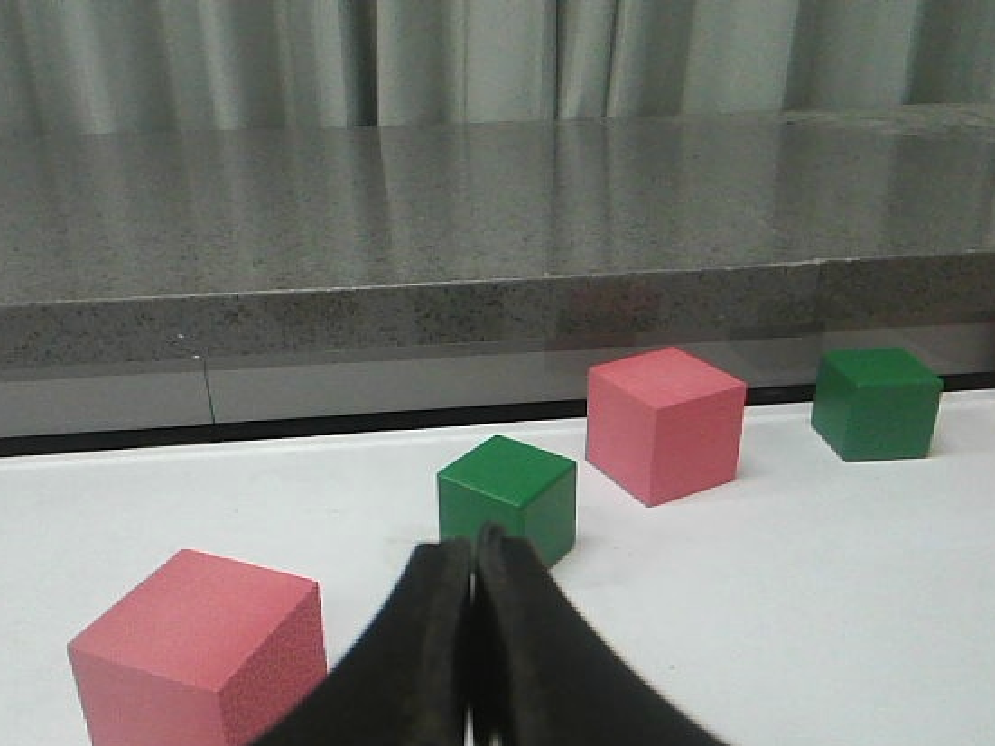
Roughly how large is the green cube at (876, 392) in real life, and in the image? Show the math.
Real size ≈ 6.4 cm
Endpoints: (876, 349), (876, 459)
Size in the image = 459 - 349 = 110 px
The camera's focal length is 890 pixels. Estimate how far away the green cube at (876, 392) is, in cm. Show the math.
Depth = focal length * real size / size in the image = 890 * 6.4 / 110 = 51.8 cm
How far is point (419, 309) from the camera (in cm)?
51.3
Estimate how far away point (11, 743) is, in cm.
33.3
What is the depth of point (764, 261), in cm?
52.8
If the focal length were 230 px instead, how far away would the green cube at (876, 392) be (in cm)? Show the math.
Depth = focal length * real size / size in the image = 230 * 6.4 / 110 = 13.4 cm
